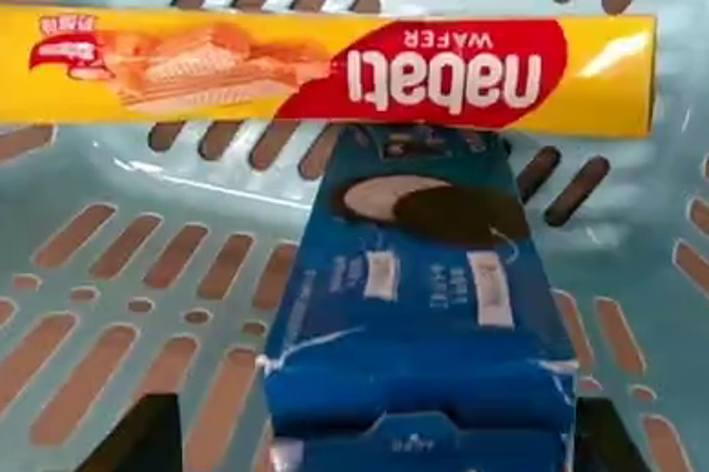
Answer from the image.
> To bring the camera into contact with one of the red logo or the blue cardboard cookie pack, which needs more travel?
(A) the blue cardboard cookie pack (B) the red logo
B
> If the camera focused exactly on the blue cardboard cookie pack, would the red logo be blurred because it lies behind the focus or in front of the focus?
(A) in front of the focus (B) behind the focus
B
